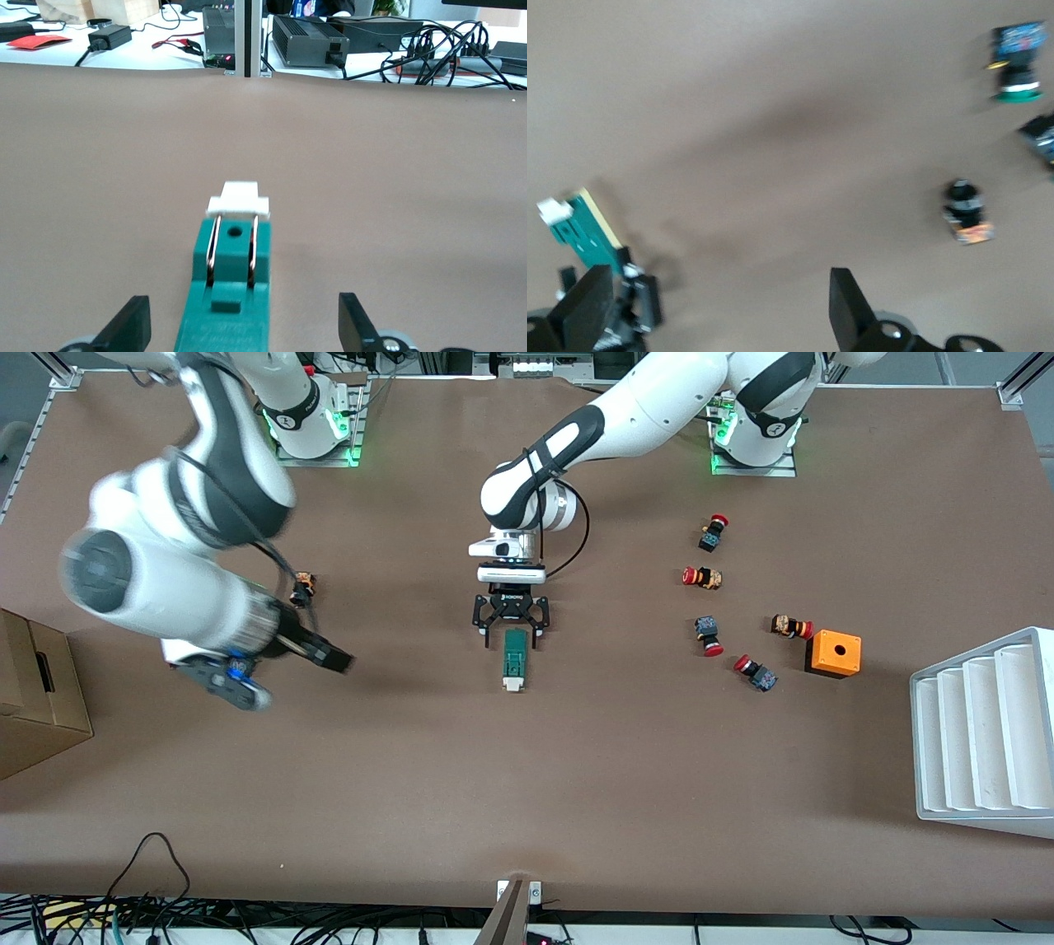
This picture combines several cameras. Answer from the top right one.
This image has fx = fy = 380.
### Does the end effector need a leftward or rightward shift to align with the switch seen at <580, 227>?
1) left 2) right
1

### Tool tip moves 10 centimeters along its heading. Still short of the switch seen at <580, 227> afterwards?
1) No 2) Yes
2

